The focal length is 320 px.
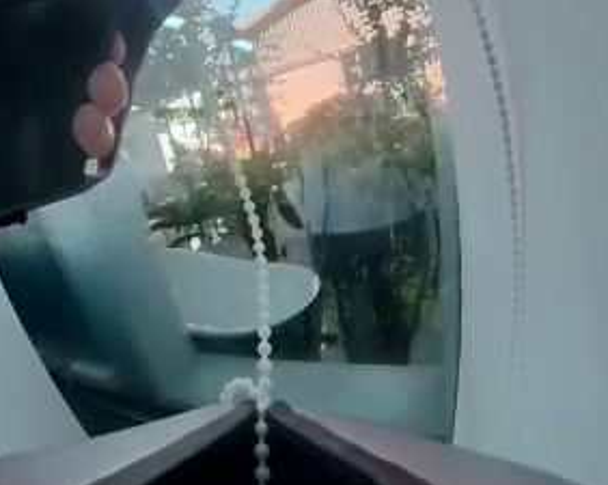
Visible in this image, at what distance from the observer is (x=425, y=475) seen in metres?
0.064

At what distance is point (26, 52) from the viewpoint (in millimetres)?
80

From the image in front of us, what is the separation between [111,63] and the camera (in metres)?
0.091

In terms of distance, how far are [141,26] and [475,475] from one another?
163 mm

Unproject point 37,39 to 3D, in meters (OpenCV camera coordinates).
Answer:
(-0.091, -0.071, 0.080)

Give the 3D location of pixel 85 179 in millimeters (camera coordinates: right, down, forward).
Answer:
(-85, -25, 109)

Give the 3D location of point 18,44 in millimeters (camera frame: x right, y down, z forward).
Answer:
(-98, -70, 78)

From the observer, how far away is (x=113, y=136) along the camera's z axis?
0.105 metres

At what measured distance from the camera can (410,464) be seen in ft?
0.224

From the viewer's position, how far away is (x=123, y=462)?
61mm

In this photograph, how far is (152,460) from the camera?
6.4 centimetres

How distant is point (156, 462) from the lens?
0.211ft

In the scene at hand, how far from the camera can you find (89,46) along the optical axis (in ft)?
0.285
